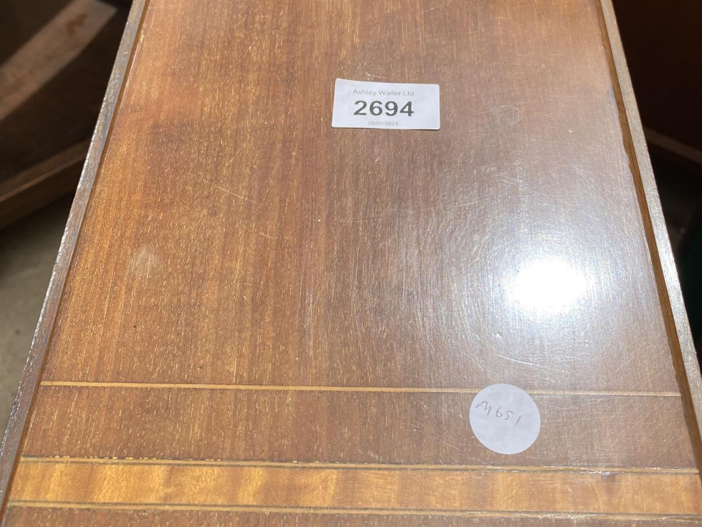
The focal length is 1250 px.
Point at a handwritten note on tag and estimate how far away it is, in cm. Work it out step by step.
Position in the image: (505, 419)
Edges: (476, 396), (534, 442)
Size in the image = sqrt((534 - 476)^2 + (442 - 396)^2) = 74 px
Real size ≈ 2.1 cm
Distance = focal length * real size / size in the image = 1250 * 2.1 / 74 = 35.5 cm
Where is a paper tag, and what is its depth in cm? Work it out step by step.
Position in the image: (385, 105)
Edges: (334, 103), (438, 109)
Size in the image = sqrt((438 - 334)^2 + (109 - 103)^2) = 104 px
Real size ≈ 3.4 cm
Distance = focal length * real size / size in the image = 1250 * 3.4 / 104 = 40.9 cm
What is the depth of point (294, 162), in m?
0.403
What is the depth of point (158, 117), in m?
0.416
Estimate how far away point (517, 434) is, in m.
0.350
